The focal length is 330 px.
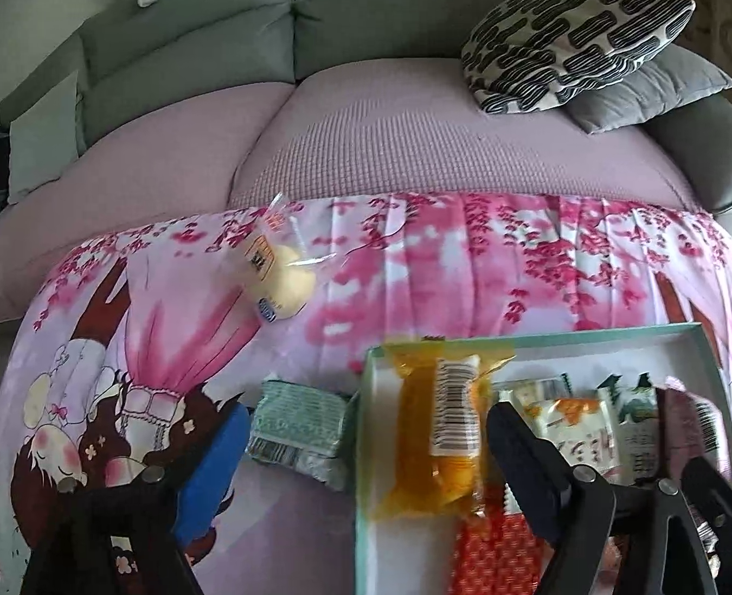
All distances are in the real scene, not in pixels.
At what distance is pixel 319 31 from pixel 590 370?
89.2 cm

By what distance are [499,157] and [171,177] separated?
0.481 m

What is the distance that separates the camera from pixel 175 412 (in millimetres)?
213

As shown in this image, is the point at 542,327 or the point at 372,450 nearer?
the point at 372,450

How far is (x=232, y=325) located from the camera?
0.256 m

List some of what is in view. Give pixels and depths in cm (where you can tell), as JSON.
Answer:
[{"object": "green packet", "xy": [302, 426], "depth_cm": 17.8}, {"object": "cloth", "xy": [476, 269], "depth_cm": 26.2}, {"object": "teal-rimmed white box", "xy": [530, 342], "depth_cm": 19.5}, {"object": "black-and-white cushion", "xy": [573, 36]}, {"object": "mauve cover", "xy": [395, 149], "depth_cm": 37.6}, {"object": "orange packet", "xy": [438, 432], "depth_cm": 14.0}]

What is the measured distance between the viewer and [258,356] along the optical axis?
237 mm

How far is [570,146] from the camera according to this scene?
0.355 metres

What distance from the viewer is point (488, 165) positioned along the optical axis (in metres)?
0.350

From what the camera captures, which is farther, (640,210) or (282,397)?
(640,210)

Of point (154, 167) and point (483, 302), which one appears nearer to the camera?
point (483, 302)

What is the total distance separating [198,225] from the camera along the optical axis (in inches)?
13.29

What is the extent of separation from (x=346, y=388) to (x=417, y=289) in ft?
0.310

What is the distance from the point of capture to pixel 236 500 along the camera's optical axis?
0.176 m

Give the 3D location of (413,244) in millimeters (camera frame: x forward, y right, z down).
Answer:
(285, 41, -46)

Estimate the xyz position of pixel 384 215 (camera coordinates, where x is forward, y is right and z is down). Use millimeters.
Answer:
(312, 17, -79)

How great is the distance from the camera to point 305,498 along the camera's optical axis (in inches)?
6.92

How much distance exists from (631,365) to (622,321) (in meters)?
0.043
